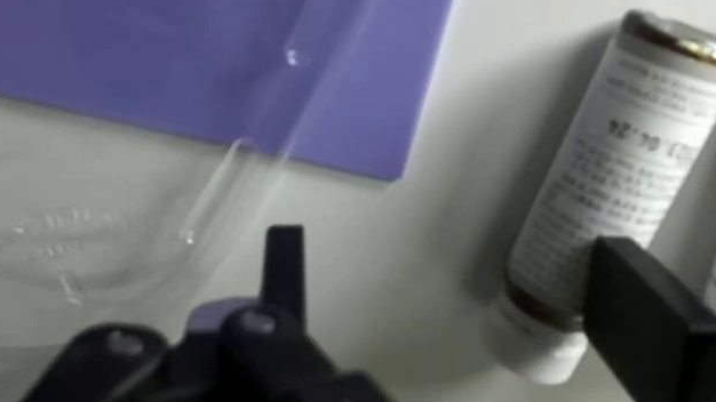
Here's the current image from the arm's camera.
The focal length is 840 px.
### Please report the distance between the lens and the mat @ (387, 97).
17.9 cm.

### How far away from the viewer does the spot at (40, 54) sit?
17.7 cm.

### The mat @ (387, 97) to the spot at (130, 275), how far?
7.6 cm.

### i need the depth for the spot at (130, 275)
19.9 cm.

### Is the spot at (110, 300) further away from the camera than the spot at (574, 178)? Yes or no?
Yes.

### how far away is the spot at (614, 337) from the camera in this shot
15.8 cm.

